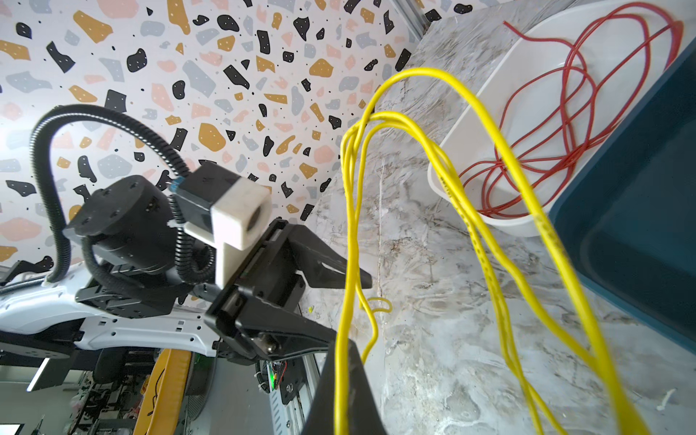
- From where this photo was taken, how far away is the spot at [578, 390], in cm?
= 20.7
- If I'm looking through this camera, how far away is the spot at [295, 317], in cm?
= 17.2
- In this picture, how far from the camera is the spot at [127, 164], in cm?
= 56.8
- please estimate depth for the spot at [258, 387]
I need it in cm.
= 55.0
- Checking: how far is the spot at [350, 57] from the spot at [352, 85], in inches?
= 2.5
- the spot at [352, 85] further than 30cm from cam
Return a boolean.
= true
